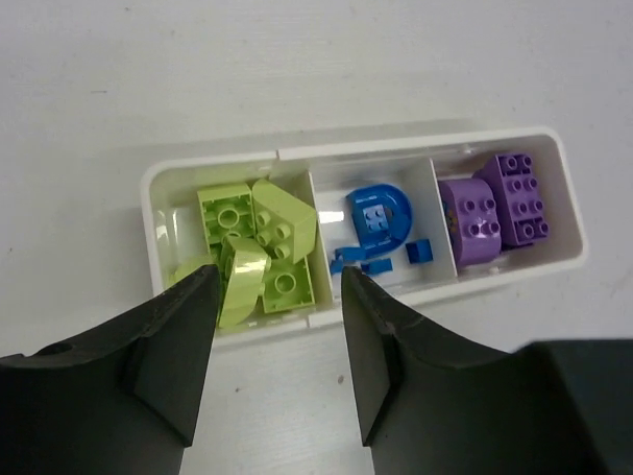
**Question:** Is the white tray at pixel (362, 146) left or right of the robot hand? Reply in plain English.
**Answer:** To center on the white tray at pixel (362, 146), the arm must translate right.

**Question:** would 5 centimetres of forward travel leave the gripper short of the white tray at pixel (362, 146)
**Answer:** Yes

